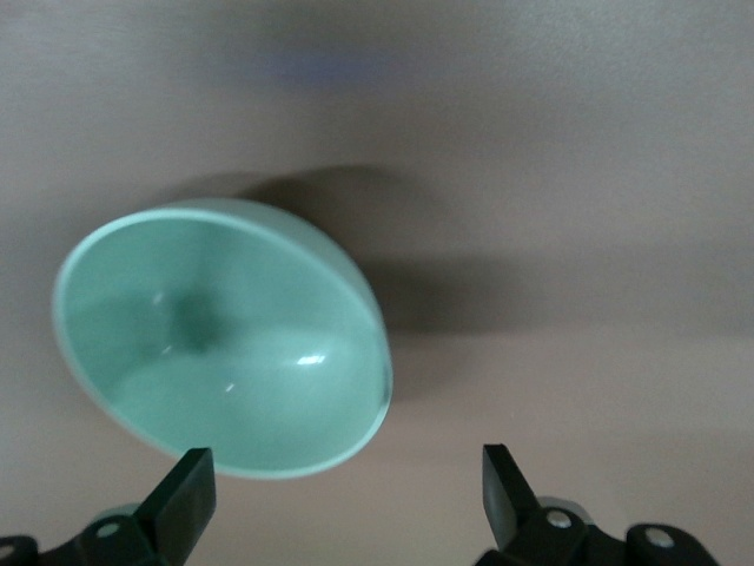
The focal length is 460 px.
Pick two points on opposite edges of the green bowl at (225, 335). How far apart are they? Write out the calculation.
Physical size ≈ 14.4 cm
Edge pixels: (57, 280), (389, 400)
Size in the image = sqrt((389 - 57)^2 + (400 - 280)^2) = 353 px
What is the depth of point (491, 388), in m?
0.24
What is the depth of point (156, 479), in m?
0.32
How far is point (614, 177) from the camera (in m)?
0.17
